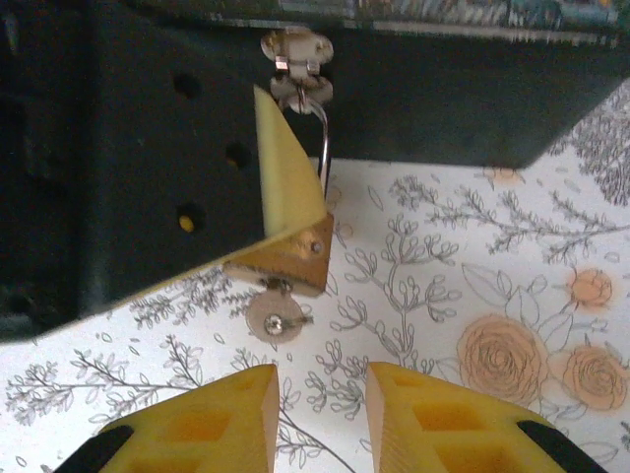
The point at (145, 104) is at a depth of 2.9 inches.
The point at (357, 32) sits 4.6 inches from the camera.
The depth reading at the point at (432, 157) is 7.4 inches.
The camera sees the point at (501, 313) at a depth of 6.8 inches.
